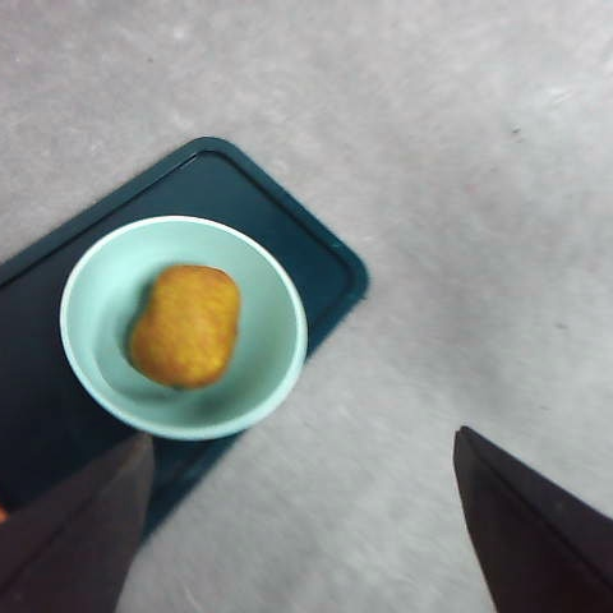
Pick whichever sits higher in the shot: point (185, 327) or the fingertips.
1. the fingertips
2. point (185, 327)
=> 2
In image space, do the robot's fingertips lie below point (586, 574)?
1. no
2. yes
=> 1
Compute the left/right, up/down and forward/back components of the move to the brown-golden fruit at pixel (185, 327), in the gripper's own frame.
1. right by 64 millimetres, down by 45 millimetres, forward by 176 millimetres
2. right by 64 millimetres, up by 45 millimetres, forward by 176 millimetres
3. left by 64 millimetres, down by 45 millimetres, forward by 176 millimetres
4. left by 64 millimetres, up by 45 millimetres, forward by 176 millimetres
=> 3
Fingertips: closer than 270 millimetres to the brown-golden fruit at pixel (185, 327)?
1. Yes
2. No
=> 1
